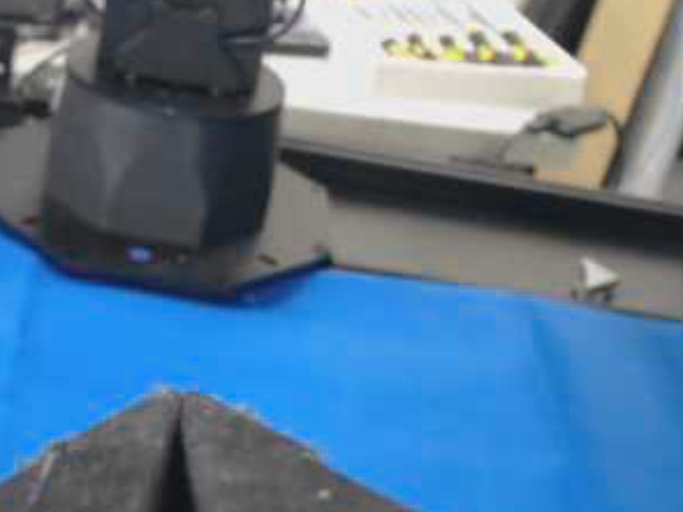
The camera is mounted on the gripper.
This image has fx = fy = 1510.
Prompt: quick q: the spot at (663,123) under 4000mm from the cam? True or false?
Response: true

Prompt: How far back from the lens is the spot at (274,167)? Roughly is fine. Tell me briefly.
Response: The spot at (274,167) sits about 816mm away.

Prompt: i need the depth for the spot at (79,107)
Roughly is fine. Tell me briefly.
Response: Somewhere near 762mm.

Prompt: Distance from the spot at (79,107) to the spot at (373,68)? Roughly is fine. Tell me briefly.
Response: I get 417mm.

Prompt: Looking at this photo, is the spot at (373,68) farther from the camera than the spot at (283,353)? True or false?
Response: true

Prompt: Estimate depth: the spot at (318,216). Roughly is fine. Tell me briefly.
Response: Estimated at 863mm.

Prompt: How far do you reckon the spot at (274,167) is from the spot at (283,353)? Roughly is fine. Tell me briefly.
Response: Close to 117mm.

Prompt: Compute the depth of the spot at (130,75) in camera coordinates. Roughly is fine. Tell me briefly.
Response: It's about 748mm away.

